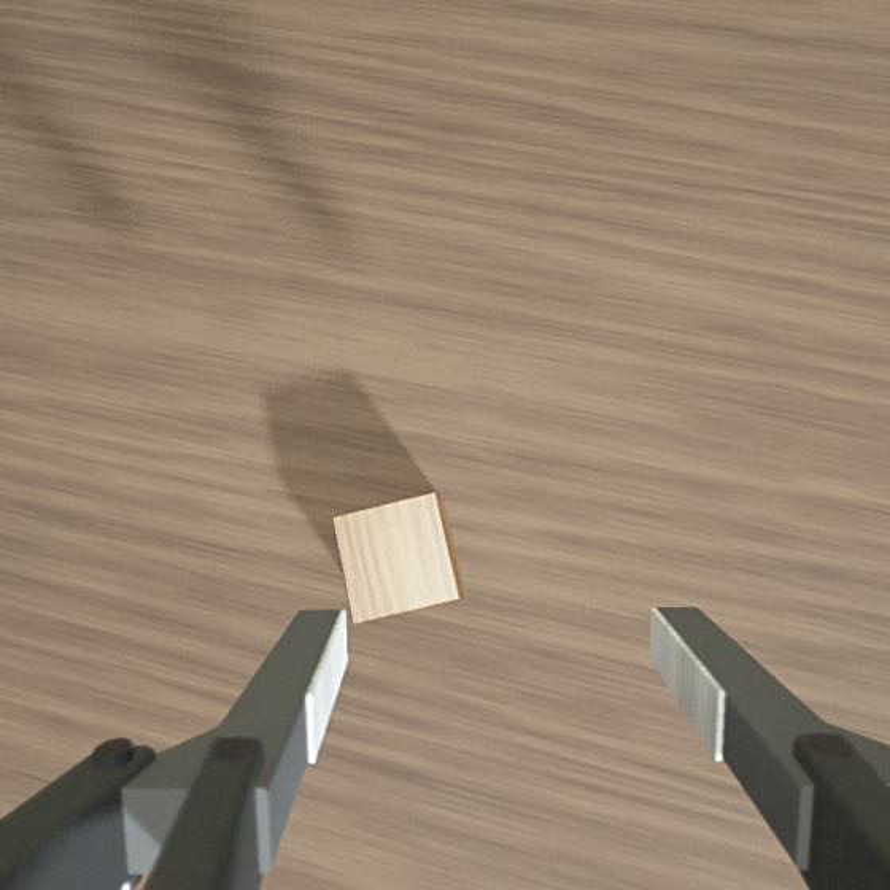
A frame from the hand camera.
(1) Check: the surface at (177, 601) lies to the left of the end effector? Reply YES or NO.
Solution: YES
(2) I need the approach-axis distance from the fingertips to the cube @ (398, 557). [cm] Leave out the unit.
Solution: 6.4
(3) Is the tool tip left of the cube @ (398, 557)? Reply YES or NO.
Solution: NO
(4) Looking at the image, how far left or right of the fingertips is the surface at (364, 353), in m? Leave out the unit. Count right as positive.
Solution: -0.042
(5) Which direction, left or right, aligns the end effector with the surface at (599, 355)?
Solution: right
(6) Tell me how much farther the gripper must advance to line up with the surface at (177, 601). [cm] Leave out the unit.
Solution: 9.8
